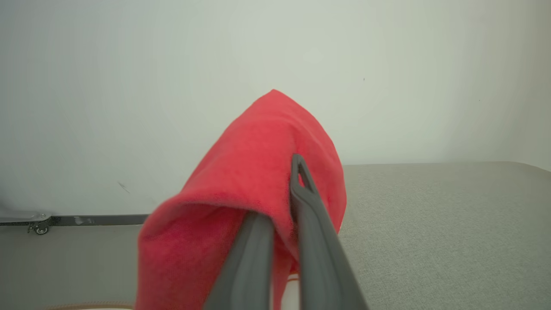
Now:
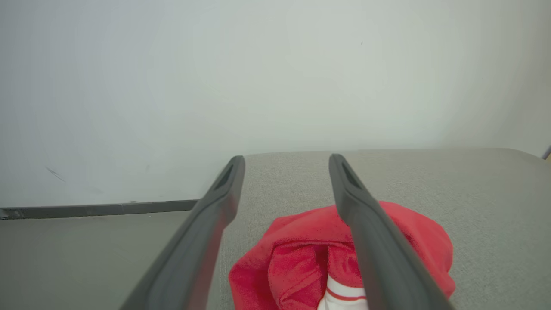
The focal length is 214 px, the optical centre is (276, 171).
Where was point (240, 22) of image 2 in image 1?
[268, 72]
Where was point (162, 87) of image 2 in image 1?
[210, 120]
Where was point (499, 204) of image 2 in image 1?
[481, 202]
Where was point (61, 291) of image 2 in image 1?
[125, 280]
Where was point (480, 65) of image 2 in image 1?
[474, 90]
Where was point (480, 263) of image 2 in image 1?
[451, 238]
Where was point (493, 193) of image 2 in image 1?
[478, 194]
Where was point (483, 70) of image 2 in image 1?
[477, 93]
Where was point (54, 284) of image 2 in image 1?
[119, 275]
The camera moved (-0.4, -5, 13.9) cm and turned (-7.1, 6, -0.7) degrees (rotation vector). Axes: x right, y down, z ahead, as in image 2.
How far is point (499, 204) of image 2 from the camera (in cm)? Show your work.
In image 1: (481, 202)
Lens distortion: too large to triangulate
Depth by eye ≈ 38.8 cm
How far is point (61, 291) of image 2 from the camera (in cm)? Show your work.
In image 1: (125, 280)
Lens distortion: too large to triangulate
Depth by eye ≈ 53.3 cm
